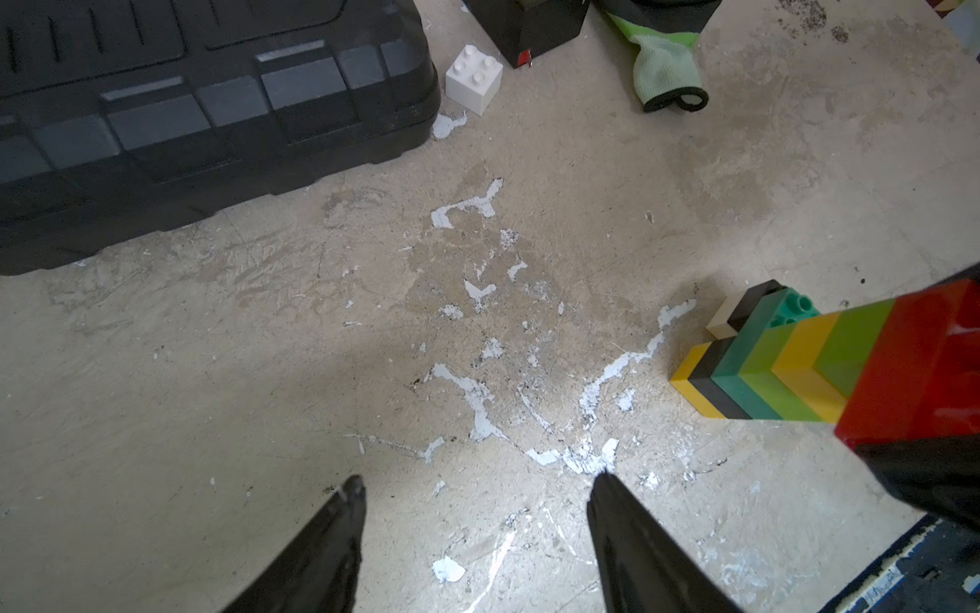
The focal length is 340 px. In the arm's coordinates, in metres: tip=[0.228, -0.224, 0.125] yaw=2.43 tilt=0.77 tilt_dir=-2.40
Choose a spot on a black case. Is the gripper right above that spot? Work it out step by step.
Black case: pixel (175, 109)
Where the gripper would land: (464, 451)
Error right in the image: about -0.139 m
Error up in the image: about 0.144 m
Image right, in the arm's axes = (cos(yaw), sin(yaw)) = (cos(2.43), sin(2.43)) = (-0.757, 0.653)
Image up, in the arm's axes = (-sin(yaw), cos(yaw)) = (-0.653, -0.757)
Move = error right * image right + error up * image up = -0.139 * (-0.757, 0.653) + 0.144 * (-0.653, -0.757) = (0.011, -0.200) m
New position = tip + move = (0.228, -0.224) + (0.011, -0.200) = (0.239, -0.424) m
Length of the move = sqrt(0.011^2 + (-0.200)^2) = 0.200 m
Lined up (within 0.02 m)? 0.200 >= 0.02, so no
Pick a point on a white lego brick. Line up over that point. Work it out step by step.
White lego brick: pixel (474, 73)
Where the gripper would land: (464, 451)
Error right in the image: about 0.002 m
Error up in the image: about 0.239 m
Image right, in the arm's axes = (cos(yaw), sin(yaw)) = (cos(2.43), sin(2.43)) = (-0.757, 0.653)
Image up, in the arm's axes = (-sin(yaw), cos(yaw)) = (-0.653, -0.757)
Move = error right * image right + error up * image up = 0.002 * (-0.757, 0.653) + 0.239 * (-0.653, -0.757) = (-0.158, -0.180) m
New position = tip + move = (0.228, -0.224) + (-0.158, -0.180) = (0.070, -0.404) m
Length of the move = sqrt((-0.158)^2 + (-0.180)^2) = 0.240 m
Lined up before the move (within 0.02 m)? 0.240 >= 0.02, so no
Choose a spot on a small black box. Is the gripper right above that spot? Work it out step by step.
Small black box: pixel (529, 26)
Where the gripper would land: (464, 451)
Error right in the image: about 0.040 m
Error up in the image: about 0.274 m
Image right, in the arm's axes = (cos(yaw), sin(yaw)) = (cos(2.43), sin(2.43)) = (-0.757, 0.653)
Image up, in the arm's axes = (-sin(yaw), cos(yaw)) = (-0.653, -0.757)
Move = error right * image right + error up * image up = 0.040 * (-0.757, 0.653) + 0.274 * (-0.653, -0.757) = (-0.209, -0.181) m
New position = tip + move = (0.228, -0.224) + (-0.209, -0.181) = (0.019, -0.405) m
Length of the move = sqrt((-0.209)^2 + (-0.181)^2) = 0.276 m
Lined up (within 0.02 m)? 0.276 >= 0.02, so no
